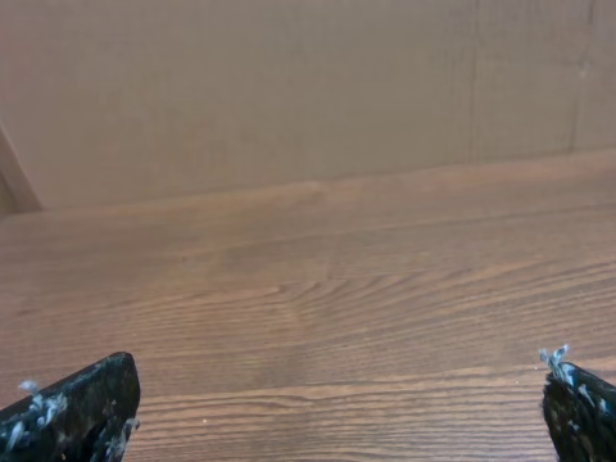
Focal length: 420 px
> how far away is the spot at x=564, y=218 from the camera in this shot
Estimated at 43 centimetres.
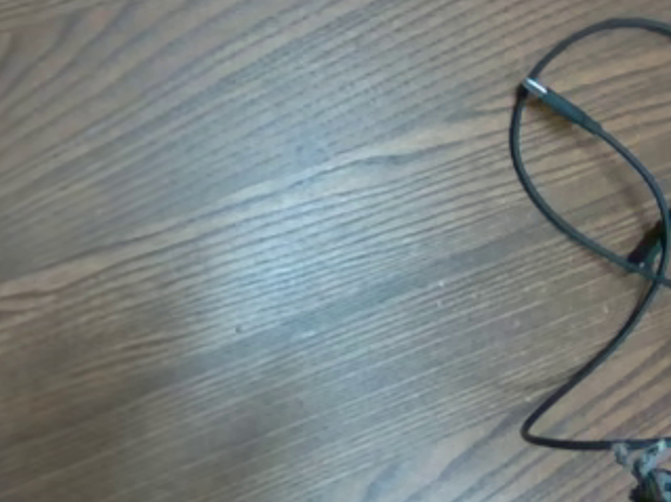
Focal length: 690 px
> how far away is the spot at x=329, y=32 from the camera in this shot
Estimated at 38 centimetres.
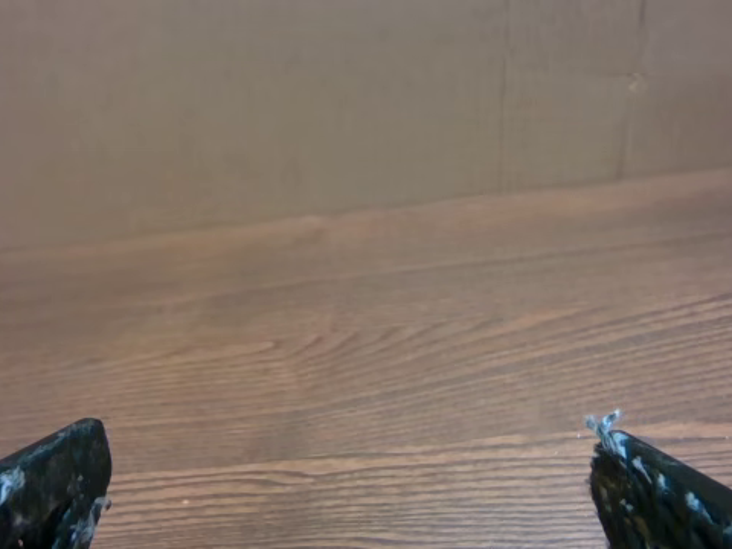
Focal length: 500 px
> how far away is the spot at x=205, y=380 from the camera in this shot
Estimated at 37 centimetres.
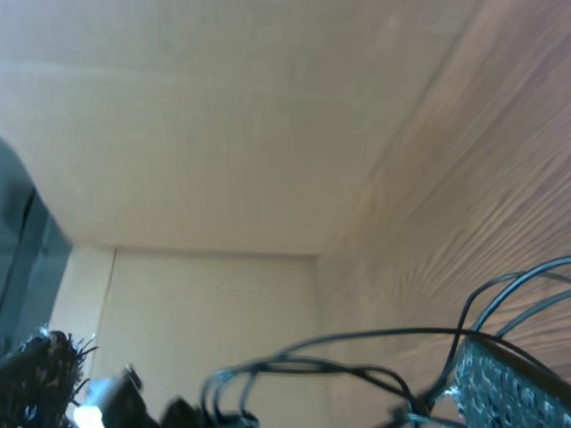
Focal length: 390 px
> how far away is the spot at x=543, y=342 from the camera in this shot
Estimated at 42 centimetres.
